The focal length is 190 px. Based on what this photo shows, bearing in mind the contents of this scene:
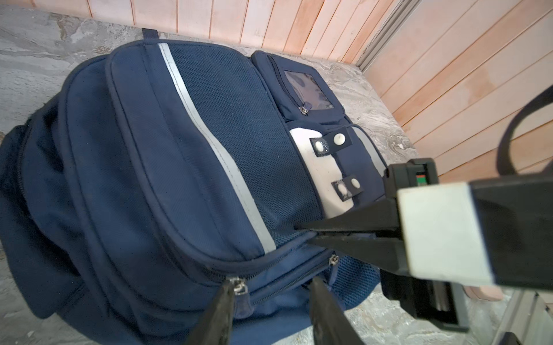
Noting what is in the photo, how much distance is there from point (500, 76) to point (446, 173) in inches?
9.78

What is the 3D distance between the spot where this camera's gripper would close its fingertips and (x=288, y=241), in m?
0.06

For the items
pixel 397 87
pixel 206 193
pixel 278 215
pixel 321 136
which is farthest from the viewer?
pixel 397 87

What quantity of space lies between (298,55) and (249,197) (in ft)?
1.86

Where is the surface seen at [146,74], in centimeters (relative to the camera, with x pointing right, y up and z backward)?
(-11.7, 9.1, -18.2)

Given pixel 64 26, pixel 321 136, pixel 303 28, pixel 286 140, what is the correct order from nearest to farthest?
pixel 286 140, pixel 321 136, pixel 64 26, pixel 303 28

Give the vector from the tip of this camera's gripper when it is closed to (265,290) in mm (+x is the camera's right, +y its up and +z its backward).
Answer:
(-4, -30, -52)

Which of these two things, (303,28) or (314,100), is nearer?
(314,100)

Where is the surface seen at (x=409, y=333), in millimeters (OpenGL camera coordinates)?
(205, -217, -285)

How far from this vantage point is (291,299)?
179mm

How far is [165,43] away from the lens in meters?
0.21

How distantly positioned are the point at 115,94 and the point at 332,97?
1.021 ft

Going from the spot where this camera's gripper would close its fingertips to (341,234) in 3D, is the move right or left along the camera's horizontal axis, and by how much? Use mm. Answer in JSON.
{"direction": "right", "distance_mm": 54}

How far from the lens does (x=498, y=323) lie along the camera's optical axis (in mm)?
370

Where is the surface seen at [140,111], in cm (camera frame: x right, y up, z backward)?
(-10.7, 4.9, -15.7)

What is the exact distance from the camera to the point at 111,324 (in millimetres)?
140

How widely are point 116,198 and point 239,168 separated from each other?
9.1 centimetres

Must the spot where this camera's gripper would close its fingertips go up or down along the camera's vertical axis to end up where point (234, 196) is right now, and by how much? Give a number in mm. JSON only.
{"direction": "up", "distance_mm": 37}

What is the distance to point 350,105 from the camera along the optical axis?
53.0 cm

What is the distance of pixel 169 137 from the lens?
0.16m

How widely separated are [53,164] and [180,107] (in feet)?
0.34

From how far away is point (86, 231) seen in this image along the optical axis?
12.3cm

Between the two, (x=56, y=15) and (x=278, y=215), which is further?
(x=56, y=15)

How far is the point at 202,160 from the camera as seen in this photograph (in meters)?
0.16

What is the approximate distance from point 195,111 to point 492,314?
0.62 m

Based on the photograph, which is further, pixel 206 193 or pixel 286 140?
pixel 286 140

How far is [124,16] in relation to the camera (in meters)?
0.36
